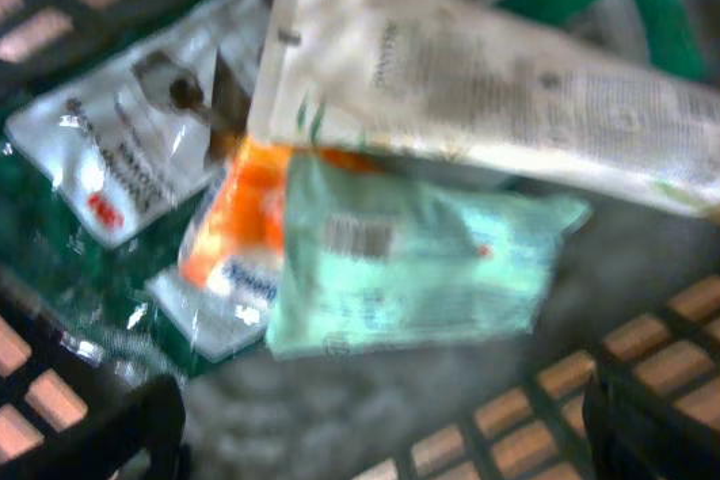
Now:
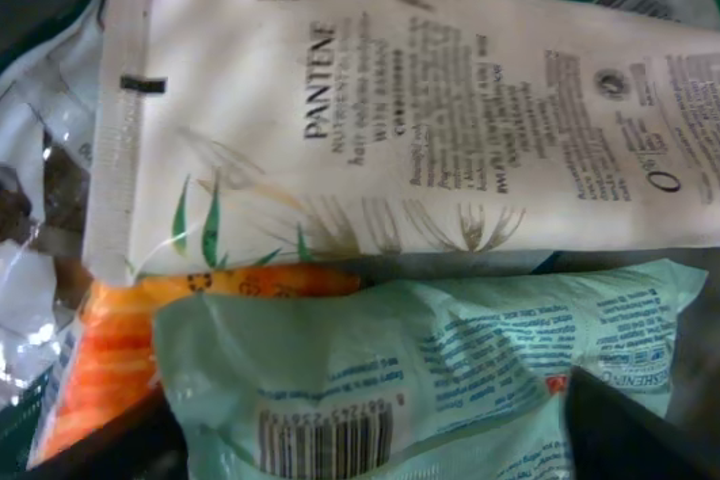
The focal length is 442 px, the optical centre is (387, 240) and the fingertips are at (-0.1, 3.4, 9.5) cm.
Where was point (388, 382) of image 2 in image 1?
[394, 219]
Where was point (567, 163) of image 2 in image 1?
[511, 121]
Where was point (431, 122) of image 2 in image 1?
[442, 87]
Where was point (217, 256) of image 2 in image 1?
[317, 139]
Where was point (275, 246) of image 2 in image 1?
[349, 140]
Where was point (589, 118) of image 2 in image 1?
[531, 98]
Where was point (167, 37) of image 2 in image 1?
[305, 13]
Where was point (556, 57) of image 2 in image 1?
[521, 60]
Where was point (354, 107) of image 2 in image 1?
[401, 71]
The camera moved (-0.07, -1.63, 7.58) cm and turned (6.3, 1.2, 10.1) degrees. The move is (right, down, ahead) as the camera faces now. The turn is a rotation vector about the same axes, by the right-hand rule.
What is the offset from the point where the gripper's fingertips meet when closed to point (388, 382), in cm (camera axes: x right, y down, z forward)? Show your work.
In image 1: (394, 219)
Lens distortion: small
Without the rotation = (394, 219) rotated by (-6.3, -1.2, -10.1) degrees = (385, 267)
Parallax in y = 267 - 382 = -115 px
Pixels from centre = 267 - 240 = 27 px
Depth = (focal length * move down - pixels from centre * move ahead) / parallax = (442 * (-1.63) - 27 * 7.58) / (-115) = (-720.46 - 204.66) / (-115) = -925.12 / (-115) = 8.0 cm
Right of the camera = (x - centre x) * depth / focal length = (388 - 387) * 8.0 / 442 = 0.0 cm
Down from the camera = (y - centre y) * depth / focal length = (382 - 240) * 8.0 / 442 = 2.6 cm
From the fingertips = (right, down, depth) - fingertips = (0.0, 2.6, 8.0) - (-0.1, 3.4, 9.5) = (0.1, -0.8, -1.5) cm
If I closed now, would that point be between the fingertips? maybe
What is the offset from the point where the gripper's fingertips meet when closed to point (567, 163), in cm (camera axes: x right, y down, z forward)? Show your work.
In image 1: (511, 121)
Lens distortion: small
Without the rotation = (511, 121) rotated by (-6.3, -1.2, -10.1) degrees = (480, 154)
Parallax in x = 480 - 567 = -87 px
Pixels from centre = 480 - 387 = 93 px
Depth = (focal length * move right - pixels from centre * move ahead) / parallax = (442 * (-0.07) - 93 * 7.58) / (-87) = (-30.94 - 704.94) / (-87) = -735.88 / (-87) = 8.5 cm
Right of the camera = (x - centre x) * depth / focal length = (567 - 387) * 8.5 / 442 = 3.5 cm
Down from the camera = (y - centre y) * depth / focal length = (163 - 240) * 8.5 / 442 = -1.5 cm
From the fingertips = (right, down, depth) - fingertips = (3.5, -1.5, 8.5) - (-0.1, 3.4, 9.5) = (3.6, -4.9, -1.0) cm
If I closed now, would that point be between the fingertips? no
